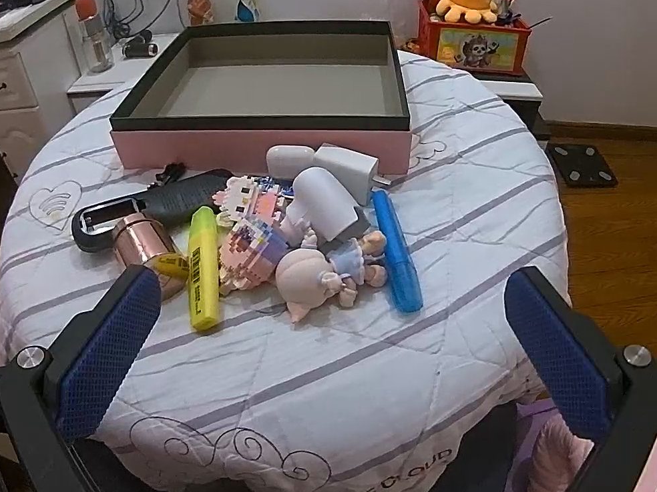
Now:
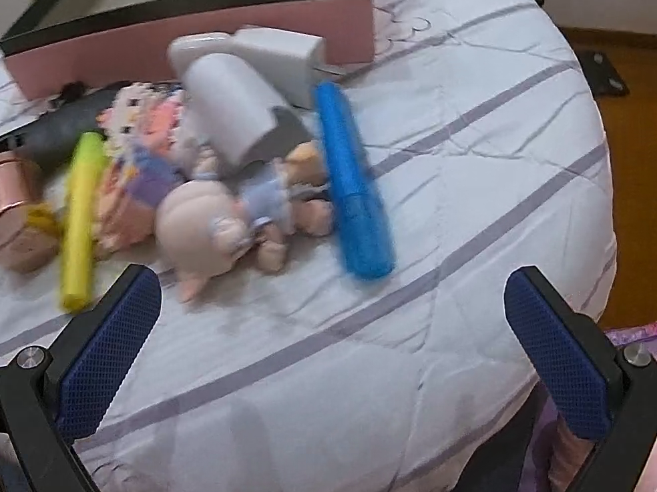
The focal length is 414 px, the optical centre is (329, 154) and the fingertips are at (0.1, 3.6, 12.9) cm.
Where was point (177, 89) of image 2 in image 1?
[273, 183]
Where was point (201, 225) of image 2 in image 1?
[313, 276]
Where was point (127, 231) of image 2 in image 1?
[252, 277]
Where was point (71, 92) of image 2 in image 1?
[174, 170]
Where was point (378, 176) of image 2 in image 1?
[411, 252]
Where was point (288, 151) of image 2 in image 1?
[362, 234]
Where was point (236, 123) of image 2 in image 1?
[331, 215]
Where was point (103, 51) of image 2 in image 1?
[205, 145]
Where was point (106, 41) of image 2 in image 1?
[208, 137]
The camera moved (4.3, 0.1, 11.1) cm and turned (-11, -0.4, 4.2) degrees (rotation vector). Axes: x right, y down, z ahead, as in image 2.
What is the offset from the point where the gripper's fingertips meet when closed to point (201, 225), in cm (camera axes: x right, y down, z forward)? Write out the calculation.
In image 1: (313, 276)
Lens distortion: small
With the camera's turn undone = (313, 276) rotated by (11, 0.4, -4.2) degrees = (322, 194)
Parallax in x = 322 − 201 = 121 px
Pixels from centre = 322 − 329 = -7 px
Depth = (focal length × move right − pixels from centre × move ahead) ÷ parallax = (414 × 4.3 − (-7) × 11.1) ÷ 121 = (1780.2 − (-77.7)) ÷ 121 = 1857.9 ÷ 121 = 15.4 cm
Right of the camera ≈ -5.0 cm
Down from the camera ≈ 2.8 cm
Offset = (right, down, depth) − fingertips = (-5.0, 2.8, 15.4) − (0.1, 3.6, 12.9) = (-5.1, -0.8, 2.5) cm
If I closed now, would that point be between the fingertips? no
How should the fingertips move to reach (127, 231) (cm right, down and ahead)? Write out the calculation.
In image 1: (252, 277)
Lens distortion: too large to triangulate
Estimated depth ≈ 16.2 cm
Right of the camera ≈ -8.8 cm
Down from the camera ≈ 3.3 cm
Offset = (right, down, depth) − fingertips = (-8.8, 3.3, 16.2) − (0.1, 3.6, 12.9) = (-8.9, -0.3, 3.3) cm
If I closed now, would that point be between the fingertips? no
